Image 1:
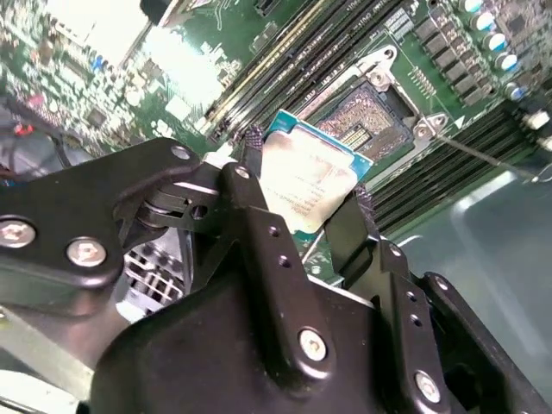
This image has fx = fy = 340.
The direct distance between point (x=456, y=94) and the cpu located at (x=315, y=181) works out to 126 millimetres.
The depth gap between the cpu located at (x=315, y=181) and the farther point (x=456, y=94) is 62 millimetres.
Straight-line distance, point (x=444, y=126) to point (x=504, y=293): 106 millimetres.
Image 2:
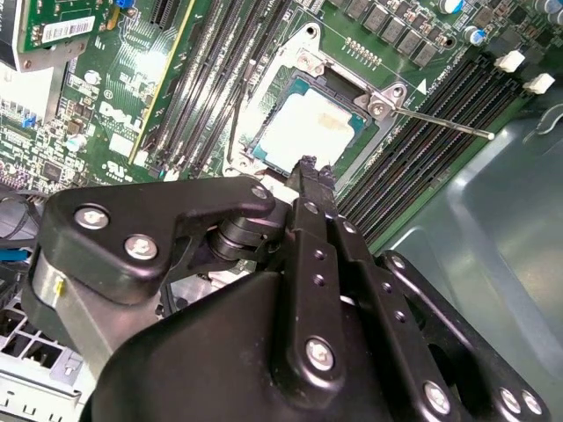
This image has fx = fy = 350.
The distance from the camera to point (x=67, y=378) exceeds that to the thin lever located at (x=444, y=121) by 41 millimetres.
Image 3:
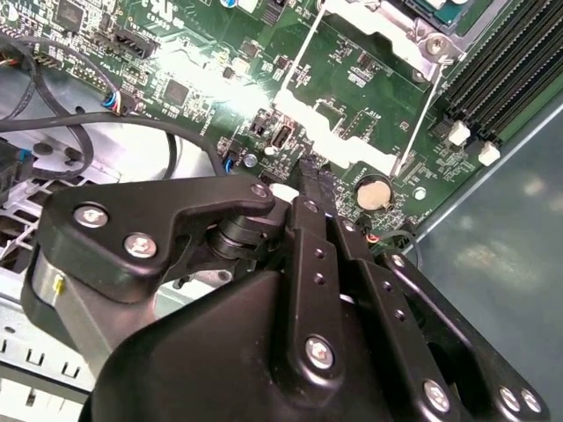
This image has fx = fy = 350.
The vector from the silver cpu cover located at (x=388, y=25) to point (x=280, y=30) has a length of 48 millimetres.
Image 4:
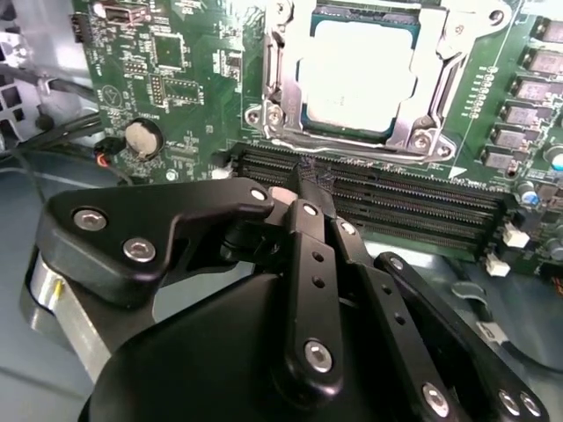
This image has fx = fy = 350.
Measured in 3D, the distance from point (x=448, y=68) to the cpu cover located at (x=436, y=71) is 4 millimetres.
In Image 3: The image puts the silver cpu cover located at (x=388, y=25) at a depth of 153 millimetres.
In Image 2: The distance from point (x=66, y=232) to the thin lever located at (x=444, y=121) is 190 millimetres.
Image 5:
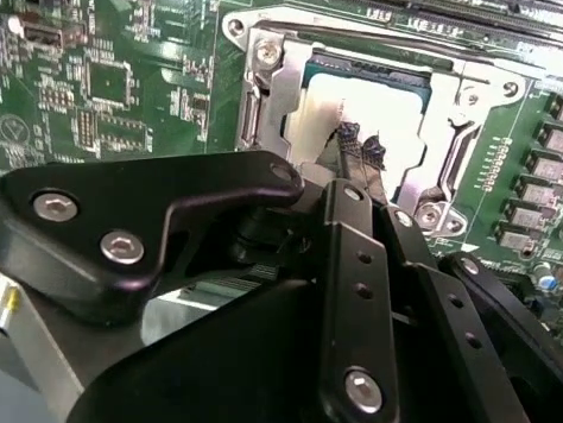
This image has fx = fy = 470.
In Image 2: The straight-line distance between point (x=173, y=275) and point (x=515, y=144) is 190 millimetres.
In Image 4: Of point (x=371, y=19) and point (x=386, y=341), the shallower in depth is point (x=386, y=341).
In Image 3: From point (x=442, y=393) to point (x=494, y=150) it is 143 millimetres.
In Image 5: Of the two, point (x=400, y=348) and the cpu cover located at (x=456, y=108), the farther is the cpu cover located at (x=456, y=108).
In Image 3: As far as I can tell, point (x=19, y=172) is 155 millimetres from the camera.
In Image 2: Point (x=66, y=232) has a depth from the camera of 65 millimetres.
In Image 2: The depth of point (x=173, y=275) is 96 millimetres.
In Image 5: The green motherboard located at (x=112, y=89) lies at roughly 177 millimetres from the camera.
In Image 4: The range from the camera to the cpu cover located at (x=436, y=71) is 140 millimetres.
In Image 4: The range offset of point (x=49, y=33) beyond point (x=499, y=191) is 31 millimetres.
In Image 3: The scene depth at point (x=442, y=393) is 67 millimetres.
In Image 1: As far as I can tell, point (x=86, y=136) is 237 millimetres from the camera.
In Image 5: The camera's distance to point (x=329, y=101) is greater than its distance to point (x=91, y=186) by 75 millimetres.
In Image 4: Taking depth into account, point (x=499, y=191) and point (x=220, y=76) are 147 millimetres apart.
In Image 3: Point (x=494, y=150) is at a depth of 170 millimetres.
